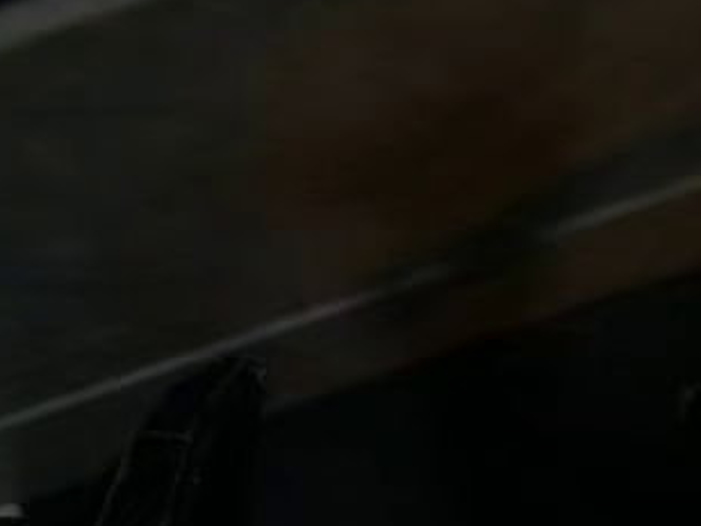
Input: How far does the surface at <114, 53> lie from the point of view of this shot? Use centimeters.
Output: 15.4 centimeters
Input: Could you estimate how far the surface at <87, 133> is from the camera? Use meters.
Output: 0.177 meters
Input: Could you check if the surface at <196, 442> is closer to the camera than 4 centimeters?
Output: nope
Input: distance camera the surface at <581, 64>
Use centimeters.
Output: 23.2 centimeters
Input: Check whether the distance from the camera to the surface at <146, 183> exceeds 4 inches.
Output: yep
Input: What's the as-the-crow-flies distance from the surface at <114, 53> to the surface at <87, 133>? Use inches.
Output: 1.1 inches
